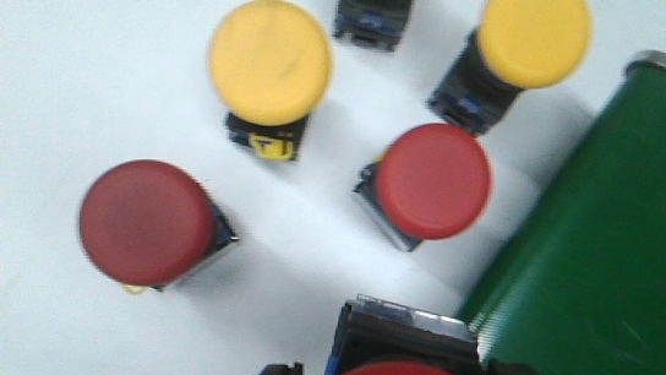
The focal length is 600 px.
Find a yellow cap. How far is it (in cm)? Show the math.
Pixel: (271, 58)
Edges: (209, 63), (331, 63)
Apparent span = 331 - 209 = 122 px
Physical span ≈ 3.7 cm
Depth = focal length · physical span / apparent span = 600 · 3.7 / 122 = 18.2 cm
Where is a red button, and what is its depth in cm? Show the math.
Pixel: (145, 219)
Edges: (146, 161), (146, 284)
Apparent span = 284 - 161 = 123 px
Physical span ≈ 3.7 cm
Depth = focal length · physical span / apparent span = 600 · 3.7 / 123 = 18.0 cm
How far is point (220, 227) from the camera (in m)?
0.236
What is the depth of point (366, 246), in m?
0.265
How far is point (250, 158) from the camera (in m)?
0.258
